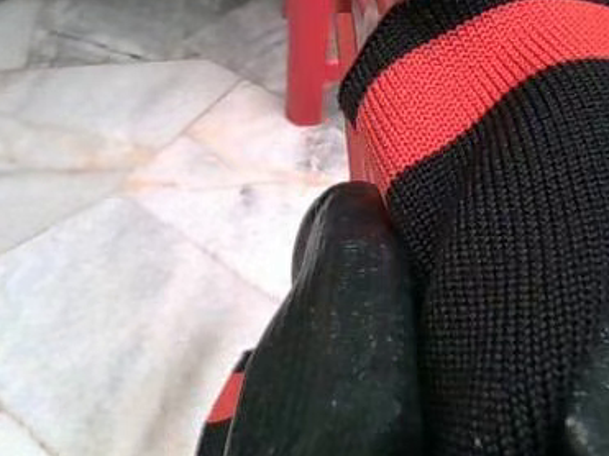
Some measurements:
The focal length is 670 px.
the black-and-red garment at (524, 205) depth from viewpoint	0.06 m.
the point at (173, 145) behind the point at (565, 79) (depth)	1.06 m.
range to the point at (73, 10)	1.34 m.
